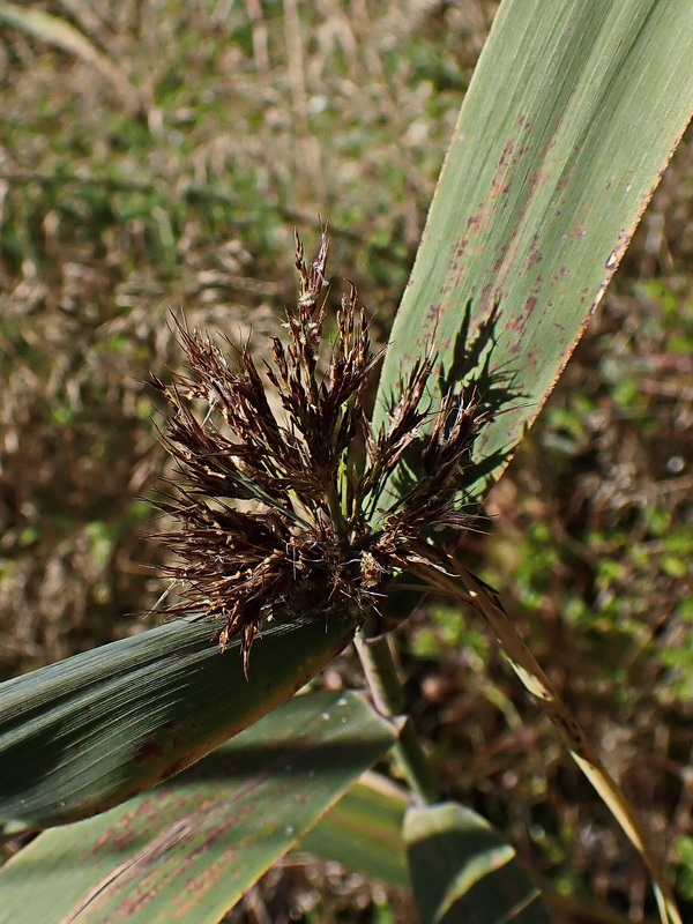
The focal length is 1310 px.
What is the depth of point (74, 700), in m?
0.18
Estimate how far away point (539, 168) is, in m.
0.21
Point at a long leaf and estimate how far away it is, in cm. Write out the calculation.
Location: (365, 831)
Edges: (360, 872), (371, 773)
Size in pixels = √((371 - 360)² + (872 - 773)²) = 100 px
Real size ≈ 2.1 cm
Distance = focal length · real size / size in pixels = 1310 · 2.1 / 100 = 27.5 cm
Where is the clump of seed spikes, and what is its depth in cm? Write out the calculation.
Location: (302, 472)
Edges: (222, 649), (364, 313)
Size in pixels = √((364 - 222)² + (649 - 313)²) = 365 px
Real size ≈ 5.5 cm
Distance = focal length · real size / size in pixels = 1310 · 5.5 / 365 = 19.7 cm
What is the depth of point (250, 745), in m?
0.24
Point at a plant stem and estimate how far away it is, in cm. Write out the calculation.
Location: (394, 712)
Edges: (364, 626), (431, 804)
Size in pixels = √((431 - 364)² + (804 - 626)²) = 190 px
Real size ≈ 3.4 cm
Distance = focal length · real size / size in pixels = 1310 · 3.4 / 190 = 23.4 cm
